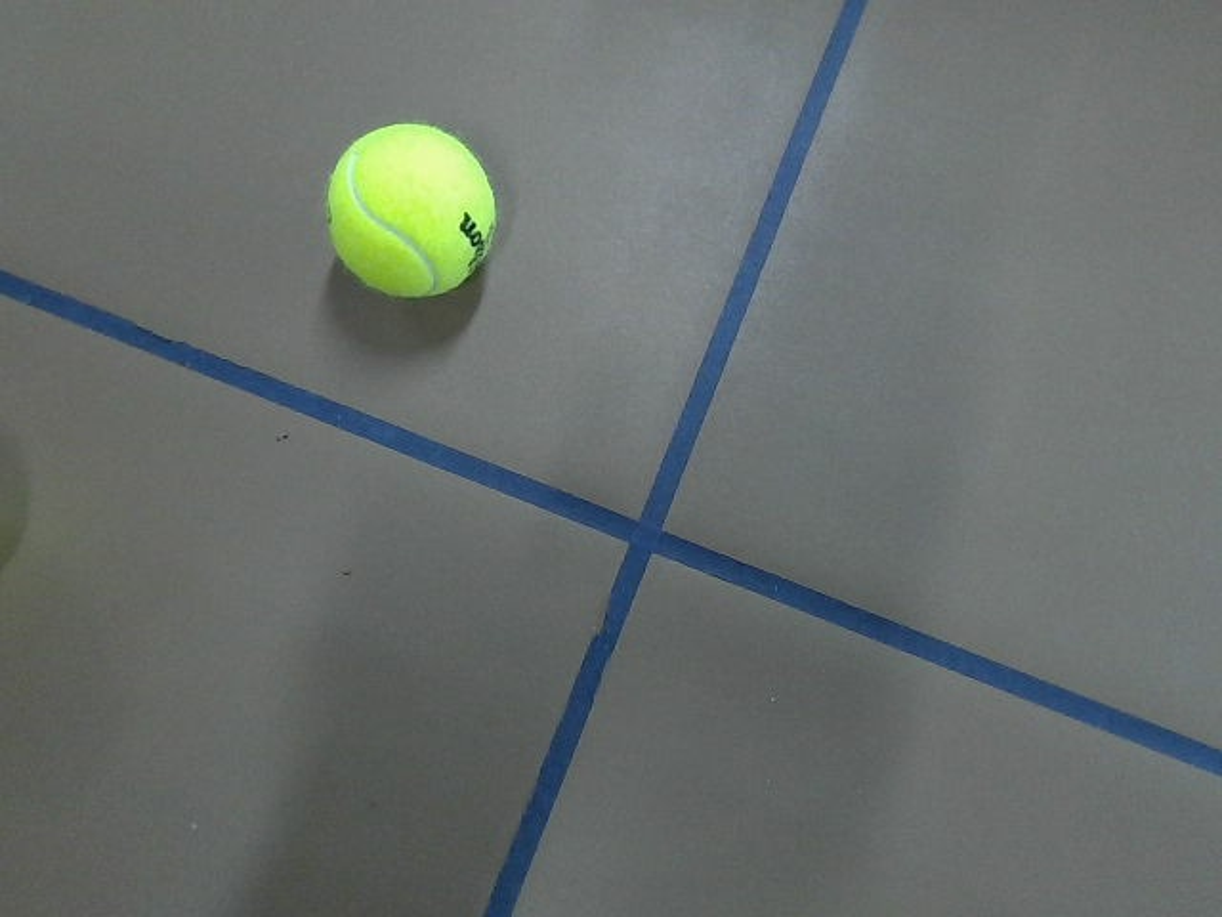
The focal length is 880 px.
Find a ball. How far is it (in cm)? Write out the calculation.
Position in the image: (409, 191)
Edges: (411, 125), (411, 297)
Span in pixels = 297 - 125 = 172 px
True span: about 6.6 cm
Depth = focal length * true span / span in pixels = 880 * 6.6 / 172 = 33.8 cm
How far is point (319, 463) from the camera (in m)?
0.371
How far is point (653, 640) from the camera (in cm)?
36.2
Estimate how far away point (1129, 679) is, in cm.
36.5
